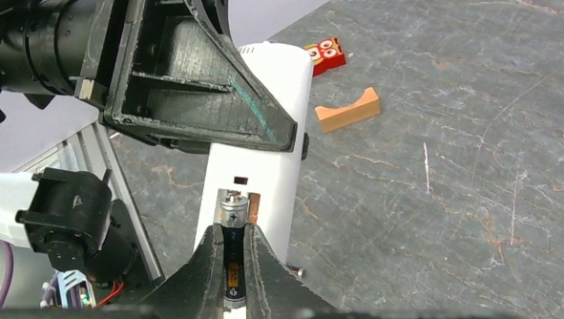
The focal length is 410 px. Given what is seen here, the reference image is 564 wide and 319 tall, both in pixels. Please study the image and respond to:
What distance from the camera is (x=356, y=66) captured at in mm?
605

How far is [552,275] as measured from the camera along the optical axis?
367mm

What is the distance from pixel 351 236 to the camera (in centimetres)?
43.6

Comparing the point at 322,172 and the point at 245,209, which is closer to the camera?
the point at 245,209

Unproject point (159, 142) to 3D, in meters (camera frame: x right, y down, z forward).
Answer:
(-0.069, -0.009, 0.227)

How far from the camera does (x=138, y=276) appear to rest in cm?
45.7

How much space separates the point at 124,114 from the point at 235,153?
54 millimetres

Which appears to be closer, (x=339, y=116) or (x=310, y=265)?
(x=310, y=265)

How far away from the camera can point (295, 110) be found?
0.20 metres

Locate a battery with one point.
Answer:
(235,243)

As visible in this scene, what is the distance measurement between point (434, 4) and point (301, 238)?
16.74 inches

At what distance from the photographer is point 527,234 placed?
1.295 ft

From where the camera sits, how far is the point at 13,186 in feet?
1.21

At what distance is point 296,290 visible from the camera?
8.6 centimetres

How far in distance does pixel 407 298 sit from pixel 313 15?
502 mm

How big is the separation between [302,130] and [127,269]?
353 millimetres

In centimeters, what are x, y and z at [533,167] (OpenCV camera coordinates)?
(24.9, 0.9, 43.6)

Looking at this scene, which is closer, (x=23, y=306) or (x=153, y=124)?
(x=153, y=124)
